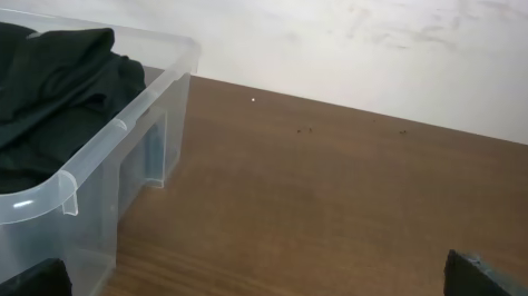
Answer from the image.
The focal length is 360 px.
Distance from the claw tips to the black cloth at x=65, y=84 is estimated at 19.8 centimeters.
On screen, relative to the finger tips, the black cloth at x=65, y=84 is higher.
